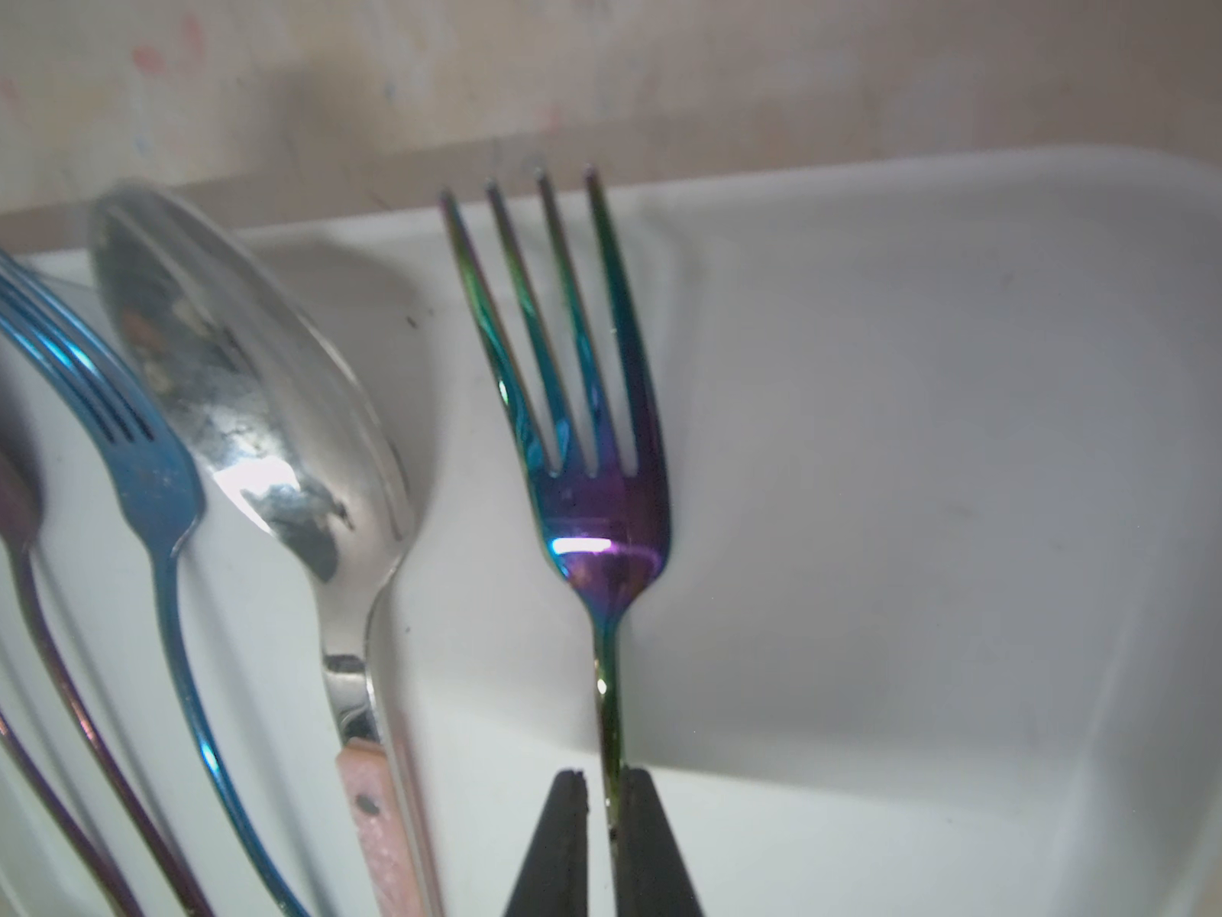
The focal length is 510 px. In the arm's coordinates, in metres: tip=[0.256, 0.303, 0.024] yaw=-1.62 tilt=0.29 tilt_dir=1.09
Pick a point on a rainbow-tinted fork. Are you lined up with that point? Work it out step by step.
Rainbow-tinted fork: pixel (599, 507)
Spot straight below the gripper: (644, 749)
Error right in the image ~ -0.006 m
Error up in the image ~ 0.048 m
Image right, in the arm's axes = (cos(yaw), sin(yaw)) = (cos(-1.62), sin(-1.62)) = (-0.049, -0.999)
Image up, in the arm's axes = (-sin(yaw), cos(yaw)) = (0.999, -0.049)
Move = error right * image right + error up * image up = -0.006 * (-0.049, -0.999) + 0.048 * (0.999, -0.049) = (0.048, 0.004) m
Target = tip + move = (0.256, 0.303) + (0.048, 0.004) = (0.304, 0.307) m
Length of the move = sqrt(0.048**2 + 0.004**2) = 0.048 m
Lined up (within 0.02 m)? 0.048 >= 0.02, so no
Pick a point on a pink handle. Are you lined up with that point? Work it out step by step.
Pink handle: pixel (378, 826)
Spot straight below the gripper: (644, 749)
Error right in the image ~ -0.060 m
Error up in the image ~ -0.031 m
Image right, in the arm's axes = (cos(yaw), sin(yaw)) = (cos(-1.62), sin(-1.62)) = (-0.049, -0.999)
Image up, in the arm's axes = (-sin(yaw), cos(yaw)) = (0.999, -0.049)
Move = error right * image right + error up * image up = -0.060 * (-0.049, -0.999) + (-0.031) * (0.999, -0.049) = (-0.028, 0.061) m
Target = tip + move = (0.256, 0.303) + (-0.028, 0.061) = (0.228, 0.364) m
Length of the move = sqrt((-0.028)**2 + 0.061**2) = 0.067 m
Lined up (within 0.02 m)? 0.067 >= 0.02, so no
